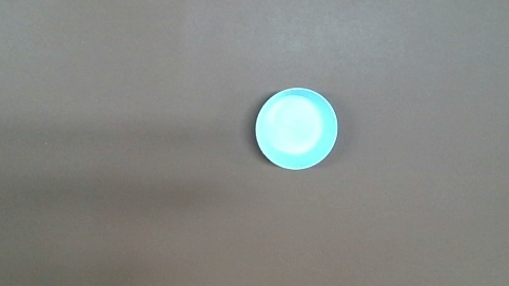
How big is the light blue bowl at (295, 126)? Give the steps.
True size ≈ 12.5 cm
Opposite edges: (278, 165), (315, 91)
Size in the image = sqrt((315 - 278)^2 + (165 - 91)^2) = 83 px
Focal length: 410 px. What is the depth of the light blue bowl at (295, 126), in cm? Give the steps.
Distance = focal length * true size / size in the image = 410 * 12.5 / 83 = 61.7 cm
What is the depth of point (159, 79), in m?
0.627
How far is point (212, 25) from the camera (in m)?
0.611
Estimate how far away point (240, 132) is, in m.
0.644
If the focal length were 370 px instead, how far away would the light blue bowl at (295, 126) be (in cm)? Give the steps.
Distance = focal length * true size / size in the image = 370 * 12.5 / 83 = 55.7 cm
